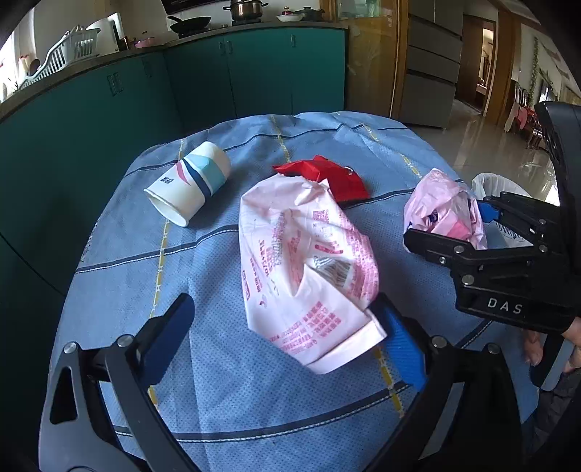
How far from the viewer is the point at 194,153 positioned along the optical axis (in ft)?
0.71

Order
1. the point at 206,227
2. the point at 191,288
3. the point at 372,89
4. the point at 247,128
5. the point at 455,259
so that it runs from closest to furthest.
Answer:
the point at 455,259 → the point at 191,288 → the point at 206,227 → the point at 247,128 → the point at 372,89

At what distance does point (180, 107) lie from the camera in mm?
1316

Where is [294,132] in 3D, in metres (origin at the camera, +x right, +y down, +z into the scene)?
(0.019, -0.156, 0.321)

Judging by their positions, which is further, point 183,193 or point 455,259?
point 183,193

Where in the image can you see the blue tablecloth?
[224,385]

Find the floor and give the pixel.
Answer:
(502,145)

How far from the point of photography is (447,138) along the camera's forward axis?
1443 mm

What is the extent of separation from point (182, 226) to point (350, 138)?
0.849 feet

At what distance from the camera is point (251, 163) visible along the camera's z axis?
25.7 centimetres

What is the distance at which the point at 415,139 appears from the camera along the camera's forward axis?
1.007ft

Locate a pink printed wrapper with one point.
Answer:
[308,268]

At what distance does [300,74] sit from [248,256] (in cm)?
163.6

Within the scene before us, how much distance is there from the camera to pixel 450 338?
0.383 ft

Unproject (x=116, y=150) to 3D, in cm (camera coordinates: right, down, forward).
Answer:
(-65.3, -32.7, 65.3)

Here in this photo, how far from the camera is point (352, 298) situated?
0.298 ft

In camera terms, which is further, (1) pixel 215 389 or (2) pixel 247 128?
(2) pixel 247 128

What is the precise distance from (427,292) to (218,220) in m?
0.19

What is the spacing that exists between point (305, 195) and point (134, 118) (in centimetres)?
107.1

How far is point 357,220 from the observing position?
7.78 inches
